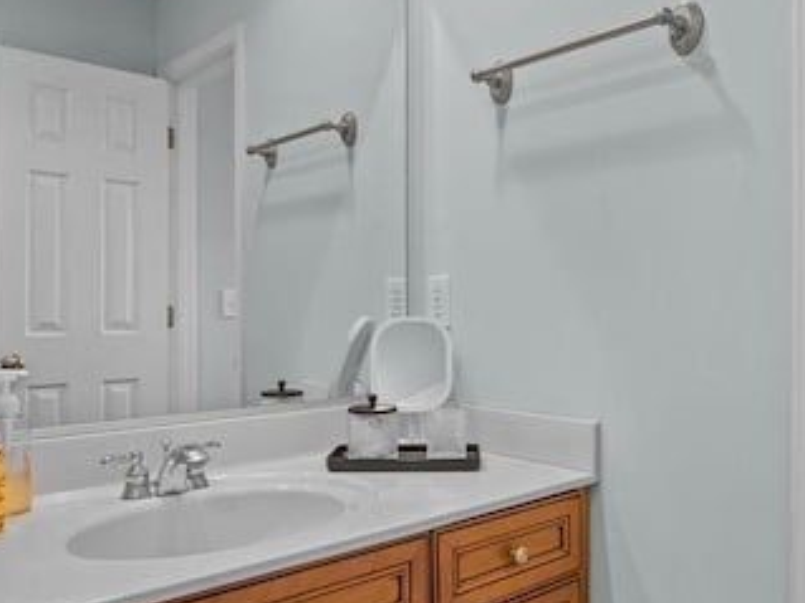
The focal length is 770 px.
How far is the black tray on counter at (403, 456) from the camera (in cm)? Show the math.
Opposite edges: (325, 459), (481, 458)
Real size ~ 31.1 cm
Apparent size = sqrt((481 - 325)**2 + (459 - 458)**2) = 156 px
Distance from the camera = focal length * real size / apparent size = 770 * 31.1 / 156 = 153.5 cm
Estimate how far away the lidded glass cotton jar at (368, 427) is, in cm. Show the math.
Opposite edges: (371, 394), (371, 460)
Real size ~ 13.7 cm
Apparent size = 460 - 394 = 66 px
Distance from the camera = focal length * real size / apparent size = 770 * 13.7 / 66 = 159.8 cm
